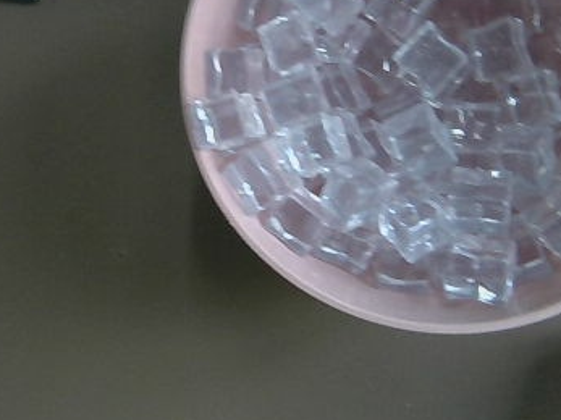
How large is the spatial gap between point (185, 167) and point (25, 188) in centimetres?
9.4

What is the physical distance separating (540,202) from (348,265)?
3.25 inches

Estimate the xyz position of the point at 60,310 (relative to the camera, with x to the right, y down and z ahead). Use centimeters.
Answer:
(-12.2, 5.6, 40.9)

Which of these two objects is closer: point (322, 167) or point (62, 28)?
point (322, 167)

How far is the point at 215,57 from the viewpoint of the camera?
31.3 centimetres

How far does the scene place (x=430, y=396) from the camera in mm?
383

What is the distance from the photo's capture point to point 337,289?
29.8cm

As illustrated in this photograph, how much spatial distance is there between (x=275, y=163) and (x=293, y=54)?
0.171 ft

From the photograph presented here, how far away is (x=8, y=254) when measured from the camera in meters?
0.413

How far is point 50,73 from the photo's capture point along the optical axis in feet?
1.350

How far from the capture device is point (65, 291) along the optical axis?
1.342ft

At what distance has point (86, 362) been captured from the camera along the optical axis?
40.7 centimetres

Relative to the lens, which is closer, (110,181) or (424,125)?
(424,125)

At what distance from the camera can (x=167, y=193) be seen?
402 millimetres

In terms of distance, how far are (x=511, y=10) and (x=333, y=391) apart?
0.204 metres

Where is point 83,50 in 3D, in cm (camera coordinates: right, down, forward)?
(-11.1, -8.9, 40.9)

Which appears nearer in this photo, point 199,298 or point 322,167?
point 322,167

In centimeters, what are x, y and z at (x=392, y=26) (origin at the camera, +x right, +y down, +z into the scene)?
(5.2, -8.5, 35.1)

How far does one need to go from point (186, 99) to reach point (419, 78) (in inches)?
4.57

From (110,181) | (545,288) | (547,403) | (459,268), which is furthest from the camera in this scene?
(110,181)

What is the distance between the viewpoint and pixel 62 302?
0.409 meters

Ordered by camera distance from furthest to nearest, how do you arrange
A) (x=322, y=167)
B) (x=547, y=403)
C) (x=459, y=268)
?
(x=547, y=403) → (x=322, y=167) → (x=459, y=268)

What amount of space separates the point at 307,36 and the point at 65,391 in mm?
233
